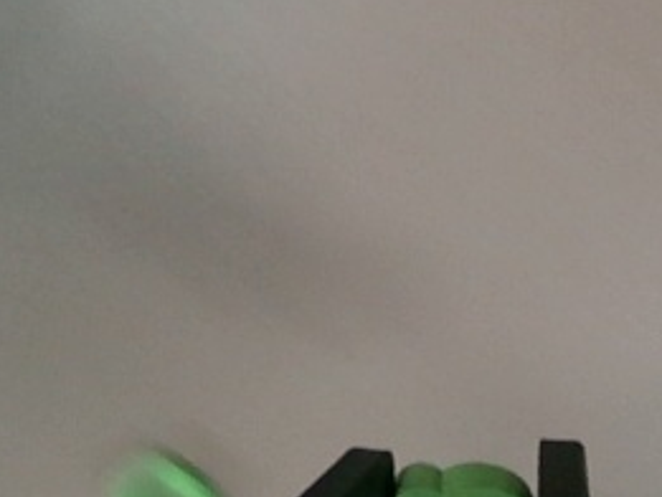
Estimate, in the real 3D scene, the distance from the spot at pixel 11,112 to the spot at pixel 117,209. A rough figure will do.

about 0.04m

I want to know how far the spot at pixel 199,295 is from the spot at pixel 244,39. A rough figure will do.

about 0.07m

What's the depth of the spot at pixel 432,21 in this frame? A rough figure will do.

about 0.27m

